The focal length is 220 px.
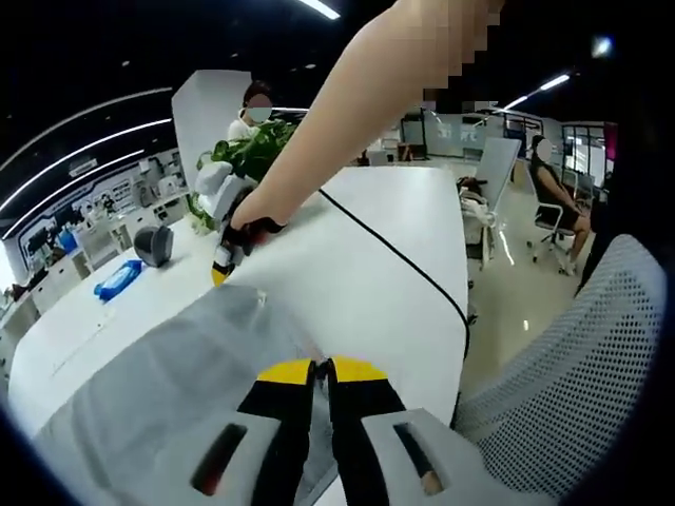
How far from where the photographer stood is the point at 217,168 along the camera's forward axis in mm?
257

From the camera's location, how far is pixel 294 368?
0.311 ft

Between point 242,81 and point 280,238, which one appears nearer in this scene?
point 280,238

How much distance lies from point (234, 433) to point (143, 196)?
365.1 cm

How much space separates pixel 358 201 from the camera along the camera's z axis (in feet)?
2.337

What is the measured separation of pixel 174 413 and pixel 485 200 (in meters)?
1.174

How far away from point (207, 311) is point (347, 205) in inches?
20.80

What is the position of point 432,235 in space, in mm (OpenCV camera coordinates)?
(219, -45, 443)

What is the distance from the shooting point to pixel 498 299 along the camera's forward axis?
3.994 feet

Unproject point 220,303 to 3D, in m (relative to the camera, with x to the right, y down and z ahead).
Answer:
(-0.178, 0.075, 0.325)

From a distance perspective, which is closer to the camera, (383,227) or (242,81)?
(383,227)

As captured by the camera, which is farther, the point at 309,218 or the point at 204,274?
the point at 309,218

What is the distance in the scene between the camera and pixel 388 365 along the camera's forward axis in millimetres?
203

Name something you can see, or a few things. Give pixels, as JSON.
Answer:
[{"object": "towel", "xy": [158, 390]}]

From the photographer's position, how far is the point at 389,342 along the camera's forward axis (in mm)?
230

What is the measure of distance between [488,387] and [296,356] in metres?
0.201

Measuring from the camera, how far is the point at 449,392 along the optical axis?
6.29 inches

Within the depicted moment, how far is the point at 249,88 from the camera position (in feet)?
3.573
